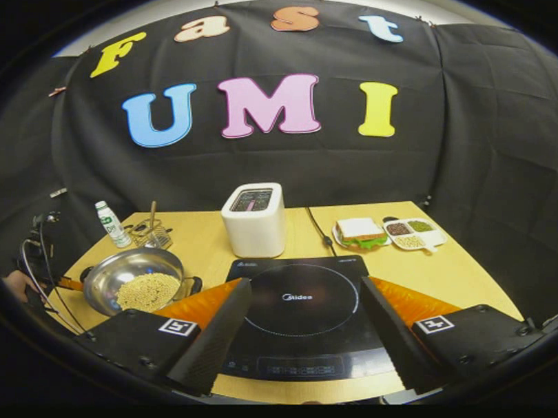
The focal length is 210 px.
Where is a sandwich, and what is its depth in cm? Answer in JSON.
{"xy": [359, 233], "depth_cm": 47.7}
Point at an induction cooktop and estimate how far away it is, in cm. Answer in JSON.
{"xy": [307, 339], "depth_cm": 22.8}
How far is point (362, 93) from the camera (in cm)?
60.8
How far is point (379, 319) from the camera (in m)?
0.097
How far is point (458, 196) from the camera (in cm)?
73.1
